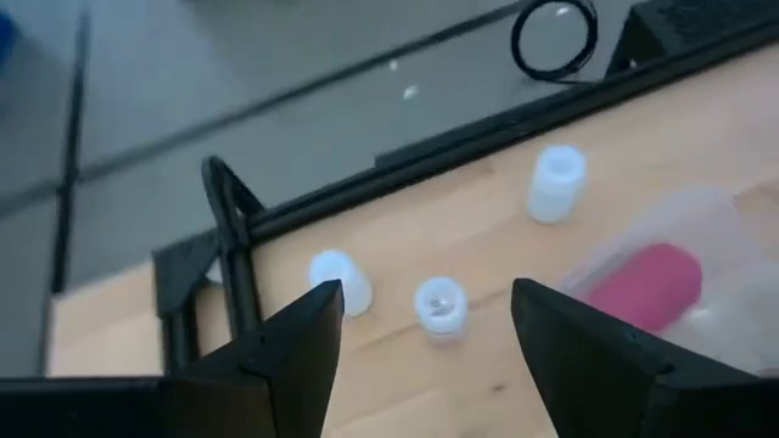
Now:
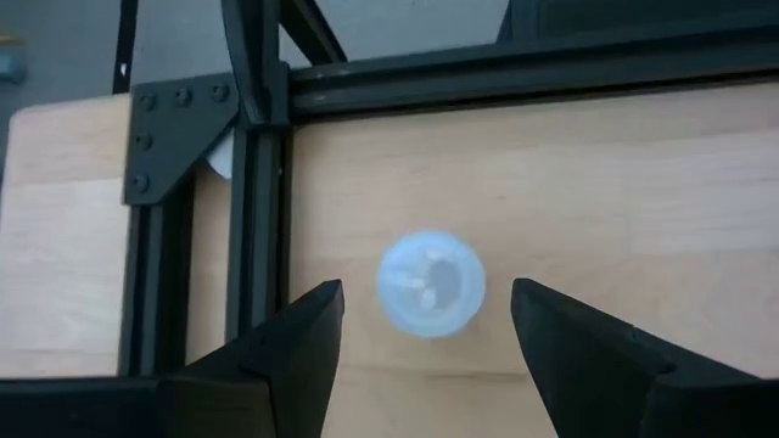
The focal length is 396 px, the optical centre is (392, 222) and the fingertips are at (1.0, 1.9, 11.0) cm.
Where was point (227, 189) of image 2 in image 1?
[219, 289]
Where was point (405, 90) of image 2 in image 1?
[307, 211]
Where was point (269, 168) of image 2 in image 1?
[243, 269]
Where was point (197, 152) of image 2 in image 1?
[199, 272]
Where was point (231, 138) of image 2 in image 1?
[218, 260]
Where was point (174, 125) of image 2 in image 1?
[183, 265]
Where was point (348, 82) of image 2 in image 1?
[277, 215]
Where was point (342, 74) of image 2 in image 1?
[273, 213]
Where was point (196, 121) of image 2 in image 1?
[196, 257]
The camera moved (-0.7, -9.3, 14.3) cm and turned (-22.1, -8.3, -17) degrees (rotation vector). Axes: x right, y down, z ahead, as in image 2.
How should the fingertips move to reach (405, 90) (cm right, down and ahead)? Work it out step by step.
Match in image 1: (307, 211)
Lens distortion: small
With the camera's turn undone = (307, 211) rotated by (22.1, 8.3, 17) degrees = (391, 34)
Disparity in y = 34 - 90 = -56 px
Pixels from centre = 34 - 222 = -188 px
Depth = (focal length * move down - pixels from centre * move ahead) / disparity = (396 * (-9.3) - (-188) * 14.3) / (-56) = (-3682.8 - (-2688.4)) / (-56) = -994.4 / (-56) = 17.8 cm
Right of the camera = (x - centre x) * depth / focal length = (405 - 392) * 17.8 / 396 = 0.6 cm
Down from the camera = (y - centre y) * depth / focal length = (90 - 222) * 17.8 / 396 = -5.9 cm
Offset = (right, down, depth) - fingertips = (0.6, -5.9, 17.8) - (1.0, 1.9, 11.0) = (-0.4, -7.8, 6.8) cm
Between the fingers? no
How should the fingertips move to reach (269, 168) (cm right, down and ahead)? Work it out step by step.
Match in image 1: (243, 269)
Lens distortion: small
With the camera's turn undone = (243, 269) rotated by (22.1, 8.3, 17) degrees = (316, 78)
Disparity in y = 78 - 168 = -90 px
Pixels from centre = 78 - 222 = -144 px
Depth = (focal length * move down - pixels from centre * move ahead) / disparity = (396 * (-9.3) - (-144) * 14.3) / (-90) = (-3682.8 - (-2059.2)) / (-90) = -1623.6 / (-90) = 18.0 cm
Right of the camera = (x - centre x) * depth / focal length = (269 - 392) * 18.0 / 396 = -5.6 cm
Down from the camera = (y - centre y) * depth / focal length = (168 - 222) * 18.0 / 396 = -2.5 cm
Offset = (right, down, depth) - fingertips = (-5.6, -2.5, 18.0) - (1.0, 1.9, 11.0) = (-6.6, -4.4, 7.0) cm
Between the fingers? no
